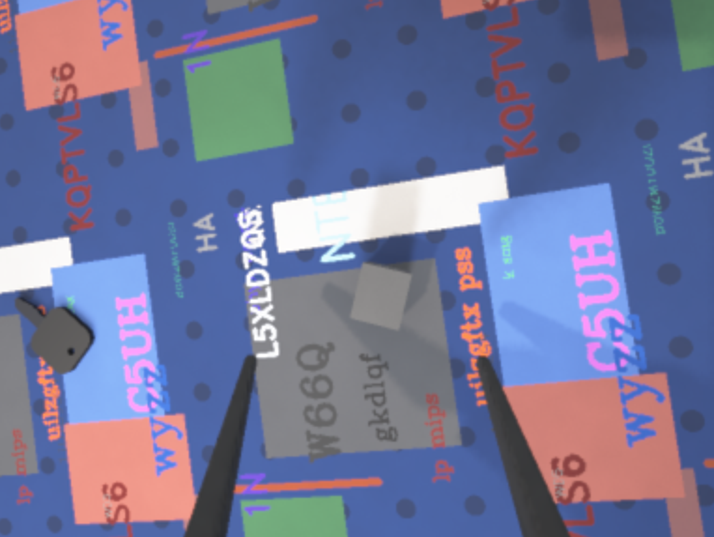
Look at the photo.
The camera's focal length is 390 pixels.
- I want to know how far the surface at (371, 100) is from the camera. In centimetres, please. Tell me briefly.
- Measured from the camera, the surface at (371, 100) is 16.9 cm away.
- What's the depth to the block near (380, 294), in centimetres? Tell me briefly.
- The block near (380, 294) has a depth from the camera of 14.8 cm.
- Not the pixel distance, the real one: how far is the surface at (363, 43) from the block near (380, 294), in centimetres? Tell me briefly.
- The Euclidean distance from the surface at (363, 43) to the block near (380, 294) measures 11.1 cm.
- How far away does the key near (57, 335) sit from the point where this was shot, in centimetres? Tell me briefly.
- The distance between the lens and the key near (57, 335) is 18.7 cm.
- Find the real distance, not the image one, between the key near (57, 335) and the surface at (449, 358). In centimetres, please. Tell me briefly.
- The distance from the key near (57, 335) to the surface at (449, 358) is 18.7 cm.
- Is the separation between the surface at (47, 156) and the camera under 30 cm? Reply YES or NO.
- YES
